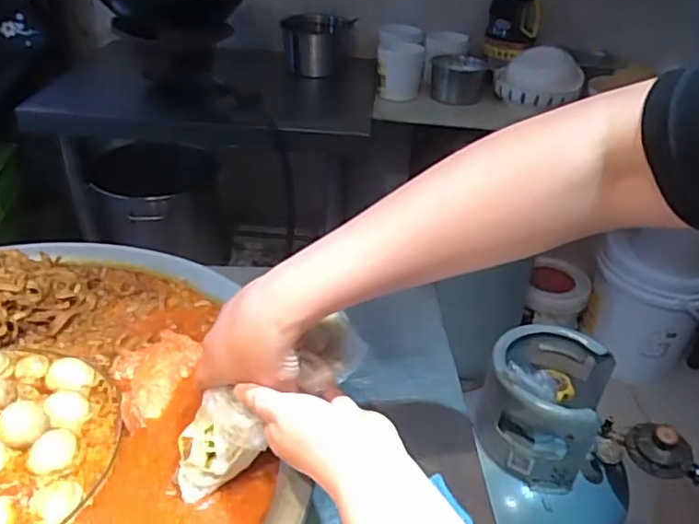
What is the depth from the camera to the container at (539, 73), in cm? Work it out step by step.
Opposite edges: (493, 77), (585, 77)
True span across the view ≈ 24.2 cm
Span in pixels = 585 - 493 = 92 px
Focal length ≈ 600 px
Depth = focal length * true span / span in pixels = 600 * 24.2 / 92 = 157.8 cm
